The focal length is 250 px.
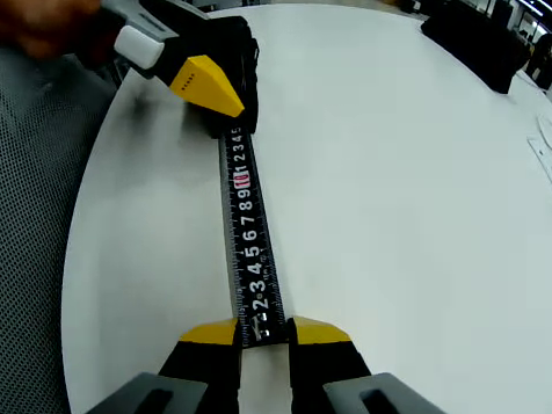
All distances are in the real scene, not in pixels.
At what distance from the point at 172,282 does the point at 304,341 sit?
3.63 inches

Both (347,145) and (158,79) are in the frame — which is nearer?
(347,145)

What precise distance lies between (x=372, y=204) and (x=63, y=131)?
29.5 centimetres

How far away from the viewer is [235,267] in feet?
0.420

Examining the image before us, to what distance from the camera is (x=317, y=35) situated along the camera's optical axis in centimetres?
30.2

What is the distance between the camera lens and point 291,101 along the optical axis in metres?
0.216

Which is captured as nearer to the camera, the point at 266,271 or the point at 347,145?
the point at 266,271

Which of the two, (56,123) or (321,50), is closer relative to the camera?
(56,123)

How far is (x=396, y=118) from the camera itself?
0.688 ft

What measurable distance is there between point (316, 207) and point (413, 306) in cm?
9.4

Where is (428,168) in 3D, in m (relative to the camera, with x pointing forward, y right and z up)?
(0.181, 0.132, 0.032)

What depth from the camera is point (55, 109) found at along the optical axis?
162 millimetres

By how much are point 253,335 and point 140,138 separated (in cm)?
19.1

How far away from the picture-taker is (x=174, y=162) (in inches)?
7.13

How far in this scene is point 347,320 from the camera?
0.418ft

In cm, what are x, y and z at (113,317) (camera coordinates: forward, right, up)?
(12.2, -10.4, -7.3)

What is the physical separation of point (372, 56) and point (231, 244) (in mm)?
312

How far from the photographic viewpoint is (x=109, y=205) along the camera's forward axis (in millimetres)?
162

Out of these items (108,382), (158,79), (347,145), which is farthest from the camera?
(158,79)

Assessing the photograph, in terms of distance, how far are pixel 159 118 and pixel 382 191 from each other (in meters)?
0.208

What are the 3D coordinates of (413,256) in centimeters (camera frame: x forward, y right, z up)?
(14.5, 9.3, -3.4)

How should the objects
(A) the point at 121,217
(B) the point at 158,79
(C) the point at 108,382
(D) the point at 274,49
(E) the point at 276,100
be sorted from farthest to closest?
1. (D) the point at 274,49
2. (B) the point at 158,79
3. (E) the point at 276,100
4. (A) the point at 121,217
5. (C) the point at 108,382

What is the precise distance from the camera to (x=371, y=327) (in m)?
0.125
